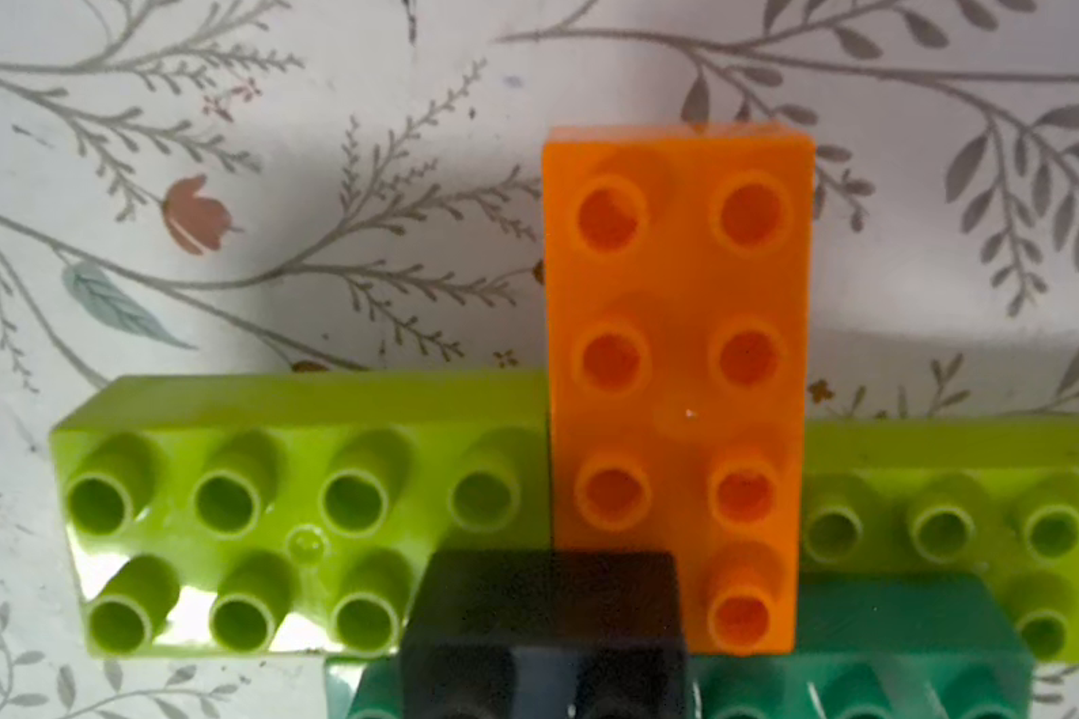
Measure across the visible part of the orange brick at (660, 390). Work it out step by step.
Actual size ≈ 3.1 cm
Edges: (551, 390), (802, 390)
Apparent size = 802 - 551 = 251 px
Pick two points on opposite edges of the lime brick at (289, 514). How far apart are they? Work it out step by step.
Actual size ≈ 6.3 cm
Edges: (64, 519), (548, 510)
Apparent size = √((548 - 64)² + (519 - 510)²) = 484 px
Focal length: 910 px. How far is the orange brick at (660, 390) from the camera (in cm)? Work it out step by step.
Depth = focal length × actual size / apparent size = 910 × 3.1 / 251 = 11.2 cm
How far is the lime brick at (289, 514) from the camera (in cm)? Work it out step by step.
Depth = focal length × actual size / apparent size = 910 × 6.3 / 484 = 11.8 cm
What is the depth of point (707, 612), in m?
0.12
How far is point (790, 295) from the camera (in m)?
0.11
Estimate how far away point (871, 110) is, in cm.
14.1
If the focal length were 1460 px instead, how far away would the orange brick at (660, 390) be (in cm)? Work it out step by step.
Depth = focal length × actual size / apparent size = 1460 × 3.1 / 251 = 18.0 cm
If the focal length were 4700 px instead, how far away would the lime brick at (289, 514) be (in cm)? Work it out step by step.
Depth = focal length × actual size / apparent size = 4700 × 6.3 / 484 = 61.2 cm
